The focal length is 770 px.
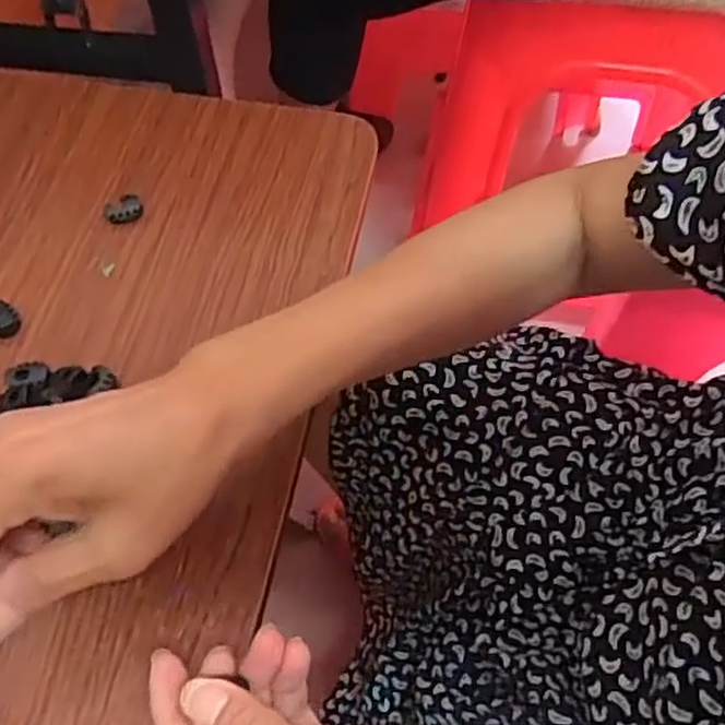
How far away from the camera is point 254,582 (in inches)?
14.08

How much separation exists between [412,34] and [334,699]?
868 mm

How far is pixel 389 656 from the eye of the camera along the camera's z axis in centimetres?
58.8

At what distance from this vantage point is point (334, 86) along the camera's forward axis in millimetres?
948

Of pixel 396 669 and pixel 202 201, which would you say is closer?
pixel 202 201

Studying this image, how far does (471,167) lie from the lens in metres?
0.859

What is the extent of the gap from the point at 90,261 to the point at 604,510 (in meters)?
0.345

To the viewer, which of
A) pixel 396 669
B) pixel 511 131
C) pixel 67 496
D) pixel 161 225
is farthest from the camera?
pixel 511 131

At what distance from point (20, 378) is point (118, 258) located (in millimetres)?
93

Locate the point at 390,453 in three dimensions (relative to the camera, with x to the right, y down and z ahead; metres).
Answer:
(0.020, 0.066, 0.562)

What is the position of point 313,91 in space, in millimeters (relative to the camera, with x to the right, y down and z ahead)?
(-60, -334, 954)

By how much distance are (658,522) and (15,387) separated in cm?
35.8

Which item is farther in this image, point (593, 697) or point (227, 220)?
point (227, 220)

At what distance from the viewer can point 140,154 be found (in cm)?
49.1

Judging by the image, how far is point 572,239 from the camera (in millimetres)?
370

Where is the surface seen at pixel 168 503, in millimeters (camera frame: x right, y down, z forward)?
(-72, 53, 288)

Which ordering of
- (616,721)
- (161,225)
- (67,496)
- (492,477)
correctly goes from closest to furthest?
(67,496) < (616,721) < (161,225) < (492,477)

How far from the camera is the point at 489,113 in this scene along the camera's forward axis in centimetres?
77.3

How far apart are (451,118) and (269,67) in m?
0.265

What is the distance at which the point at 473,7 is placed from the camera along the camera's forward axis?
673mm

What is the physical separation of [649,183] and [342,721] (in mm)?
490

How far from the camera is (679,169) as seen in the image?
12.68 inches

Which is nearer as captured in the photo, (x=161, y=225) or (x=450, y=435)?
(x=161, y=225)
